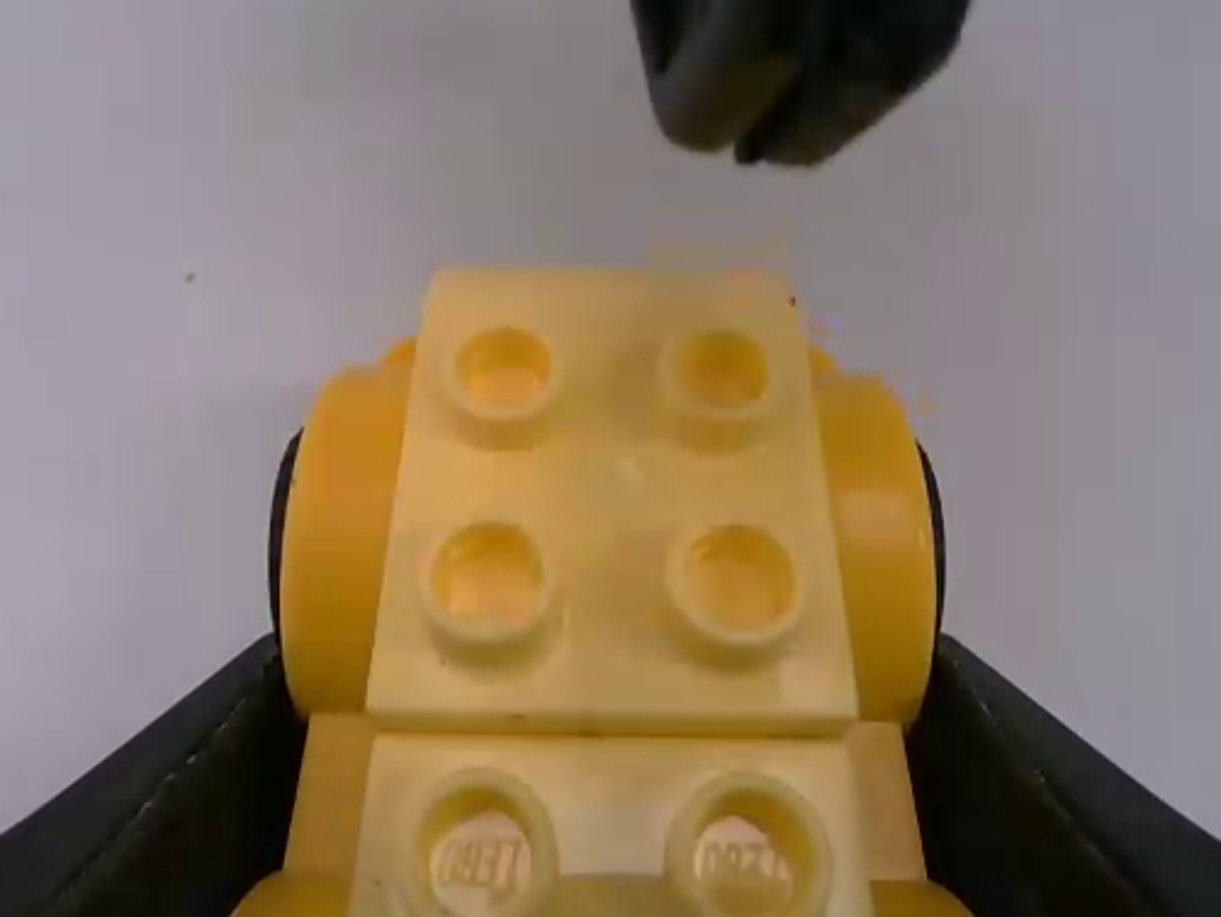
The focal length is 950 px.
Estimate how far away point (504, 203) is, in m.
0.145
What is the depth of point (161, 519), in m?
0.114
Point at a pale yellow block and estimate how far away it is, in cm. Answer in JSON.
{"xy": [611, 548], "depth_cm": 6.7}
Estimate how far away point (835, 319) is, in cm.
13.3
